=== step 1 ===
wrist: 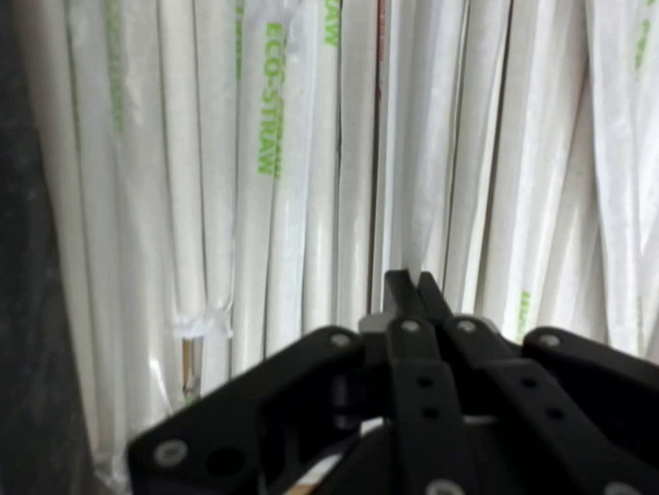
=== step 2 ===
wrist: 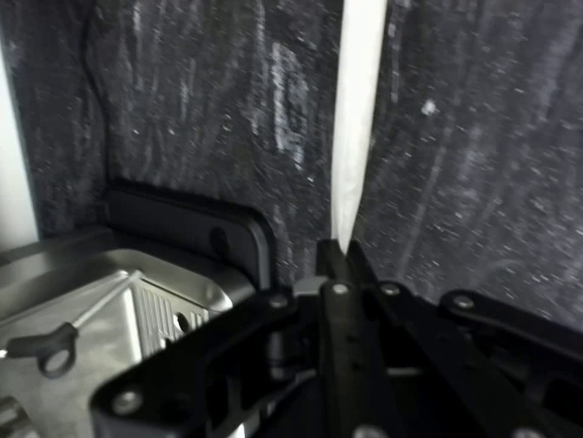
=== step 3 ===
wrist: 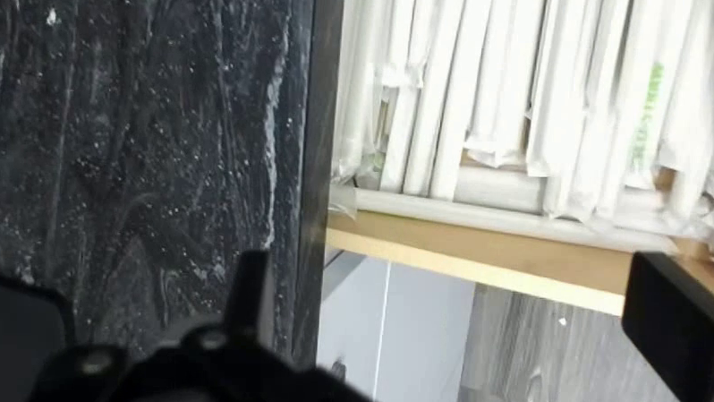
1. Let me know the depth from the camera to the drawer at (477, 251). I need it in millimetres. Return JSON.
{"value_mm": 399}
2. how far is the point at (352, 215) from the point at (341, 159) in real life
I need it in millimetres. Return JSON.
{"value_mm": 37}
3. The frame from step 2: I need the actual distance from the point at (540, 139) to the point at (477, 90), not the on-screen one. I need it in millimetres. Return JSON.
{"value_mm": 46}
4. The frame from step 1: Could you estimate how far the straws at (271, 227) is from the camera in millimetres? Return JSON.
{"value_mm": 211}
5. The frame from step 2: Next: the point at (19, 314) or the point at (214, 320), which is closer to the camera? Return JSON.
{"value": "point at (214, 320)"}
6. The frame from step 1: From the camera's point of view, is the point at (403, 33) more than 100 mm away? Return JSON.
{"value": true}
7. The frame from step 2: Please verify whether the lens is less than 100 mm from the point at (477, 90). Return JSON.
{"value": false}
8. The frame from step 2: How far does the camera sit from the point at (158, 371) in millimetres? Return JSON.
{"value_mm": 91}
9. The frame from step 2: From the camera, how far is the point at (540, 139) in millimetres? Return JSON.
{"value_mm": 268}
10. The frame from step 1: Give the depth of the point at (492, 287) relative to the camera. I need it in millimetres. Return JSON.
{"value_mm": 215}
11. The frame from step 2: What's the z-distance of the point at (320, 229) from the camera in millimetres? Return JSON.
{"value_mm": 382}
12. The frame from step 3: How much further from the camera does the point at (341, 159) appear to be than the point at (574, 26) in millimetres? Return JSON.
{"value_mm": 56}
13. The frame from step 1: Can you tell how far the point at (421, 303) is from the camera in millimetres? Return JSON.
{"value_mm": 143}
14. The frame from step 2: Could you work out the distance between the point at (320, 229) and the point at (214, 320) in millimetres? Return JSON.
{"value_mm": 276}
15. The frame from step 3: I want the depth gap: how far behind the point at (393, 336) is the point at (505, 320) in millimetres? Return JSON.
{"value_mm": 634}
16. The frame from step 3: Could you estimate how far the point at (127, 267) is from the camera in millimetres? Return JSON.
{"value_mm": 384}
